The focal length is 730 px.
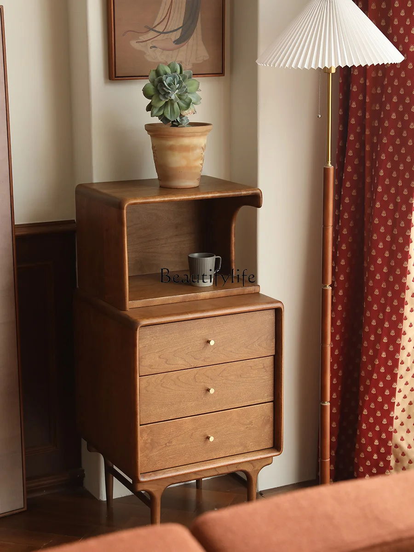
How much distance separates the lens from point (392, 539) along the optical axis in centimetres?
121

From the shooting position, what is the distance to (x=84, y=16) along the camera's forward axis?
2.42m

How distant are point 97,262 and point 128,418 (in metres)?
0.52

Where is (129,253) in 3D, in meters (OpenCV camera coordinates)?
(-0.27, -0.08, 2.54)

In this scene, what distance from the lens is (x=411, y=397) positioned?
2.56 metres

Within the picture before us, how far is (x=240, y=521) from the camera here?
1.27 m

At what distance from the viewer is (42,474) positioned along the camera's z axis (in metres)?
2.79

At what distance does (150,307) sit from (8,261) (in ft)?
1.86

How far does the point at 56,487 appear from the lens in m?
2.81

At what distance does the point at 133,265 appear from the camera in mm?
2562

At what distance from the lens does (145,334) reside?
2.15m

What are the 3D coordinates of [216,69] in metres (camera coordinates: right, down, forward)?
(0.04, -0.75, 2.64)

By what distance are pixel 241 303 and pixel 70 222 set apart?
2.53ft

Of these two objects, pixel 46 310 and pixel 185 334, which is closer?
pixel 185 334

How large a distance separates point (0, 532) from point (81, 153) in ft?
4.42

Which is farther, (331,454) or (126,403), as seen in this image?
(331,454)

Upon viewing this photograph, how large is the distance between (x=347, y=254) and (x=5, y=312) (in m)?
1.24

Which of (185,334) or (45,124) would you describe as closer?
(185,334)

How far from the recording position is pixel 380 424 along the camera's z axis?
2611 mm

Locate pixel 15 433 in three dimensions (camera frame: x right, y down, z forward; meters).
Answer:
(-0.67, 0.55, 2.56)

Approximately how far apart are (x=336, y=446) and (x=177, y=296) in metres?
1.00
